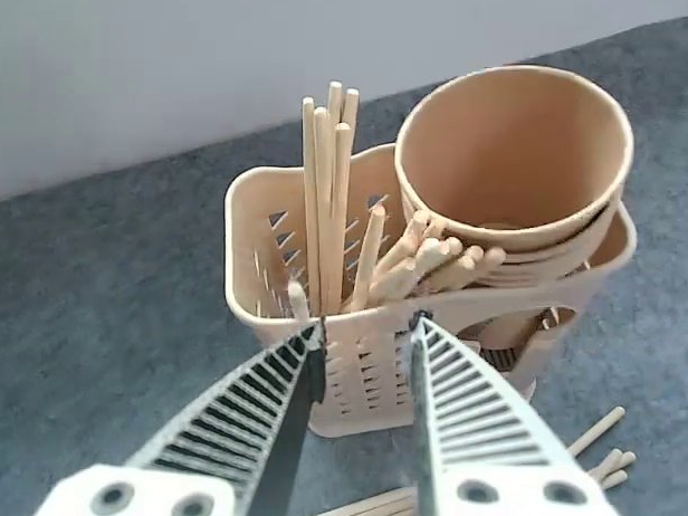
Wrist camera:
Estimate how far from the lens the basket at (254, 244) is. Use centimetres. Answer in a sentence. Along the camera's viewing axis, the basket at (254, 244) is 22.6 centimeters out.
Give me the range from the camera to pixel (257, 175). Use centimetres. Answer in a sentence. From the viewpoint of this photo, pixel (257, 175) is 21.3 centimeters away.
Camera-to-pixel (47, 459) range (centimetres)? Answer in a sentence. Pixel (47, 459) has a depth from the camera of 31.9 centimeters.
